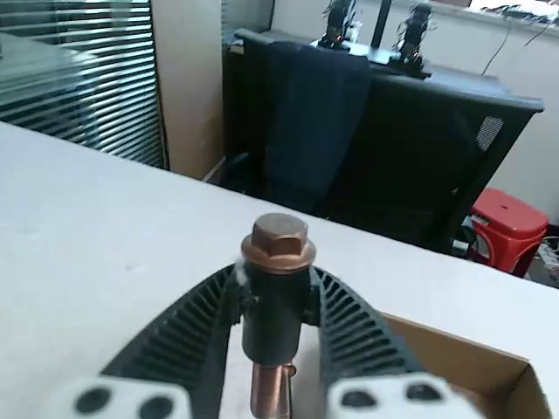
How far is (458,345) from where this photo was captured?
32.8 cm

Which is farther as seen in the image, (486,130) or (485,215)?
(485,215)

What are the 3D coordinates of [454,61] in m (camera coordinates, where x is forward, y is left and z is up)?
(1.778, -0.748, 0.667)

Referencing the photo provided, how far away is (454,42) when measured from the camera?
1.75 m

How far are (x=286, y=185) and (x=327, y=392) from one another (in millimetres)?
515

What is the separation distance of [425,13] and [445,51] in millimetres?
772

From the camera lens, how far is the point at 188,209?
52.3cm

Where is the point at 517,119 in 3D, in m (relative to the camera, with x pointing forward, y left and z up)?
(0.555, -0.322, 0.127)

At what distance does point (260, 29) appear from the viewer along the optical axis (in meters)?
1.86

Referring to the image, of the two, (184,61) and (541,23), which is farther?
(541,23)

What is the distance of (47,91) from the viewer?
33.15 inches

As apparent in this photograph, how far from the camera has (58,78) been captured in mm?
859

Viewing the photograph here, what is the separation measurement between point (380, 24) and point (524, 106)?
1.03m

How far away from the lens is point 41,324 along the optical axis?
1.114 feet

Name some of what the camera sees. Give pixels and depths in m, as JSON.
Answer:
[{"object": "box", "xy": [463, 361], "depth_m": 0.333}, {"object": "copper bolt", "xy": [278, 243], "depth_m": 0.110}, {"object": "black sleeve", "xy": [272, 319], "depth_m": 0.121}]

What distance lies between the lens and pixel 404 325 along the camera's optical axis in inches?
13.11

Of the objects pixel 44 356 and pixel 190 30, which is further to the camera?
pixel 190 30

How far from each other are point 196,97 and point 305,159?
34.46 inches
